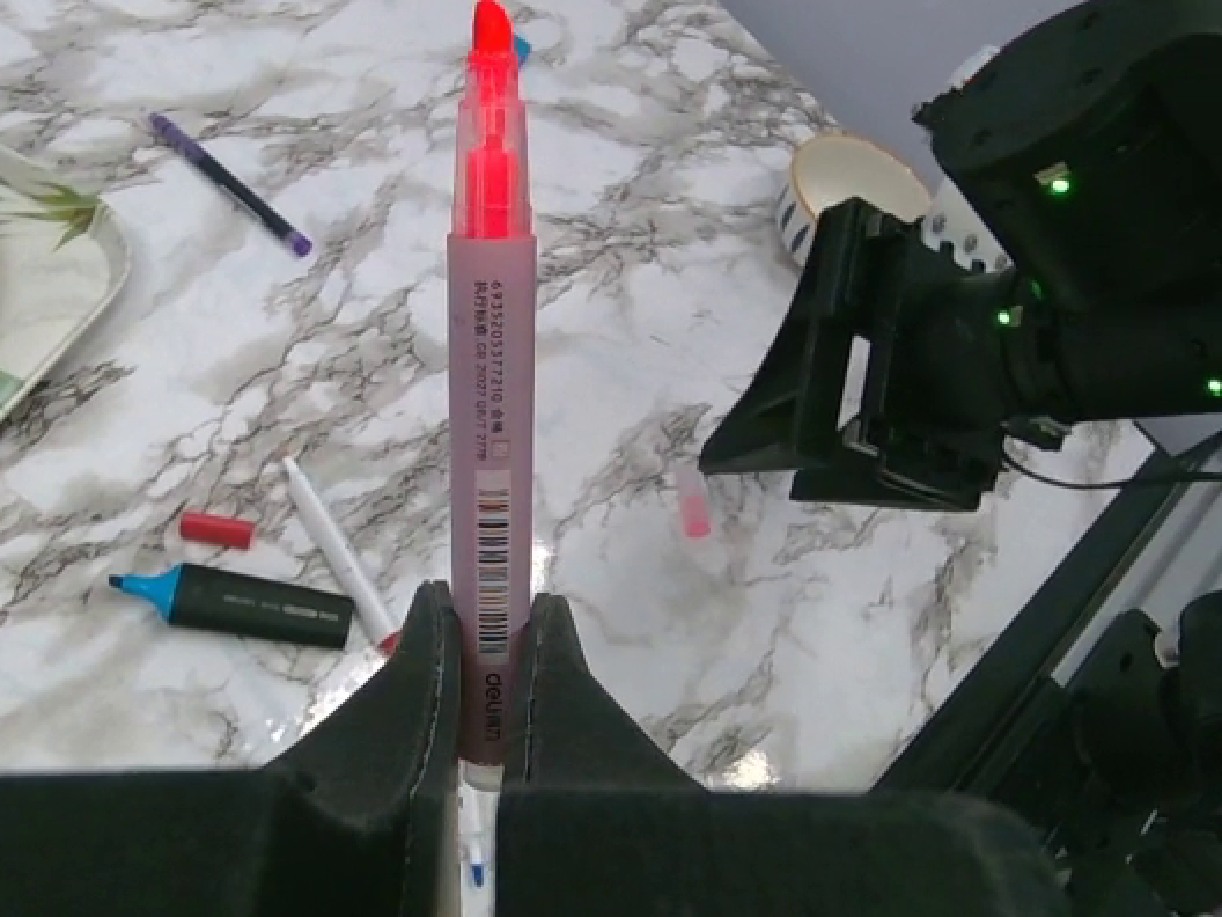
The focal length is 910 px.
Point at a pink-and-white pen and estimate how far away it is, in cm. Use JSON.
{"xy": [494, 246], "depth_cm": 10.6}
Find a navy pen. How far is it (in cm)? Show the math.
Location: (200, 596)
Opposite edges: (109, 582), (351, 622)
Size in pixels = √((351 - 109)² + (622 - 582)²) = 245 px
True size ≈ 9.9 cm
Distance = focal length × true size / size in pixels = 910 × 9.9 / 245 = 36.8 cm
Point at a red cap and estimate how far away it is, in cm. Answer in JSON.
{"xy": [200, 526], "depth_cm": 39.4}
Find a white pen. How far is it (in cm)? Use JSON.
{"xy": [313, 512], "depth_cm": 41.4}
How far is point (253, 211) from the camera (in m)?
0.485
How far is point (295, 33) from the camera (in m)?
0.559
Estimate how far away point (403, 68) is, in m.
0.574
